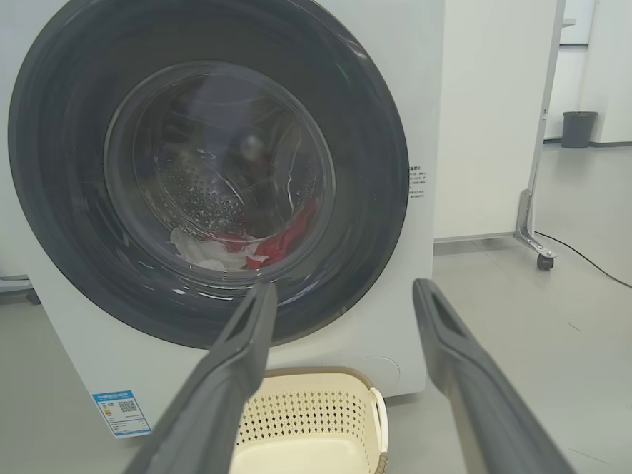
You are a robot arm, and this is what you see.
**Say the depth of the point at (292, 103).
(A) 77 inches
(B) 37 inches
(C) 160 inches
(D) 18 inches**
D

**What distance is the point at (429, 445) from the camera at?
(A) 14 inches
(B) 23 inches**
B

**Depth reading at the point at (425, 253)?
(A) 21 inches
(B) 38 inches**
A

